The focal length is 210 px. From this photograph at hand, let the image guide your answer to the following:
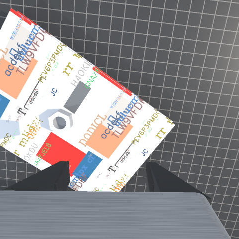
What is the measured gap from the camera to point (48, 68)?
25.4 centimetres

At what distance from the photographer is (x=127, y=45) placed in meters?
0.258

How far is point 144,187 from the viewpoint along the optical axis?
1.039 feet

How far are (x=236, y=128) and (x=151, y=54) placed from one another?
152 millimetres

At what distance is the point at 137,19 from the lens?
249 mm

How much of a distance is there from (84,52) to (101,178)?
0.169m

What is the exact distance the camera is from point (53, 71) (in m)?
0.255

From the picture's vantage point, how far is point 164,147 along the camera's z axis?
11.69 inches

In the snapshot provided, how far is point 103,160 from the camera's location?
0.944 ft

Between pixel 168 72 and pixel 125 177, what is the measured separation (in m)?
0.152

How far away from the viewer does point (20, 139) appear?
28.2 centimetres

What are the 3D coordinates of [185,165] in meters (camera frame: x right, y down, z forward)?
(0.094, 0.066, 0.304)

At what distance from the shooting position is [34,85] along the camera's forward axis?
0.260 m

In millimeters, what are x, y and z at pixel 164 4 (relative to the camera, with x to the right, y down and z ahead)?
(51, -132, 244)

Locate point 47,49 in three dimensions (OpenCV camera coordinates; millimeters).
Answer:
(-84, -82, 247)

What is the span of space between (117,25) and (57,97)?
0.113m
